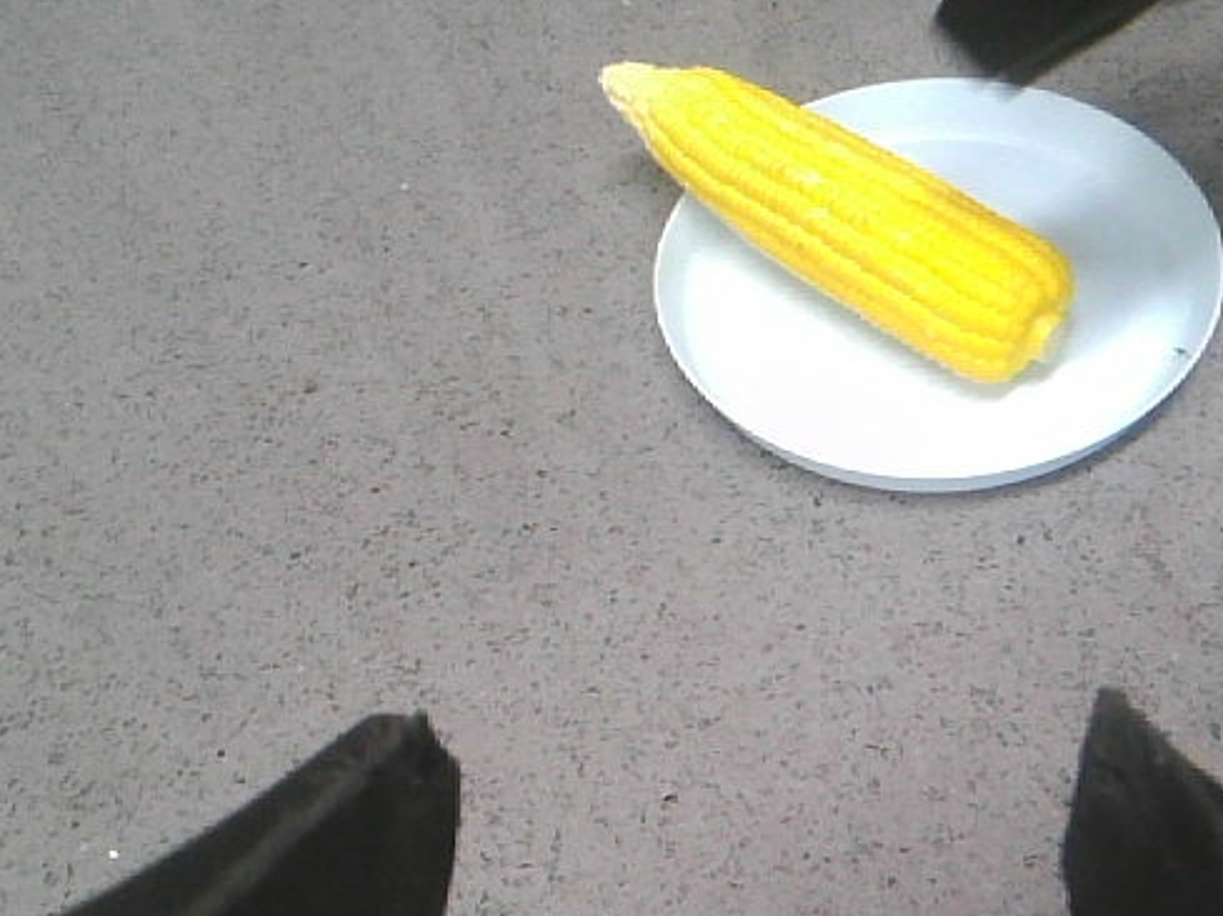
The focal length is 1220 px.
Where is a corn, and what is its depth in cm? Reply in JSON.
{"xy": [869, 226], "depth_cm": 37.2}
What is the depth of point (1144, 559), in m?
0.351
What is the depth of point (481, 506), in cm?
38.5
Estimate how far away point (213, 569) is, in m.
0.381
